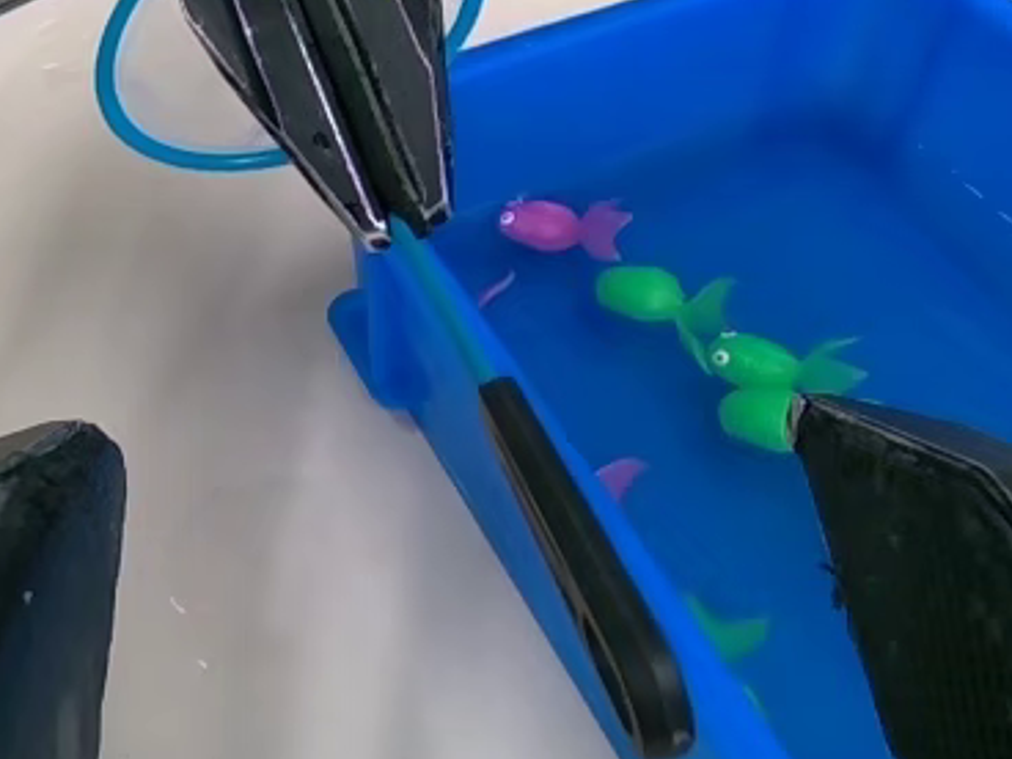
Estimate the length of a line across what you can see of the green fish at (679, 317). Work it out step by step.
True size ≈ 3.2 cm
Edge pixels: (604, 306), (724, 325)
Apparent size = √((724 - 604)² + (325 - 306)²) = 121 px
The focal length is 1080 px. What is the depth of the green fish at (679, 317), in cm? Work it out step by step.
Depth = focal length × true size / apparent size = 1080 × 3.2 / 121 = 28.6 cm
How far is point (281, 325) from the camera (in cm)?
30.1
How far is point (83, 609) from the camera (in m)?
0.083
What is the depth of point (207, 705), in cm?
24.0
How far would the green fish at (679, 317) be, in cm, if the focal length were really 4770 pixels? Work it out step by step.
Depth = focal length × true size / apparent size = 4770 × 3.2 / 121 = 126.1 cm
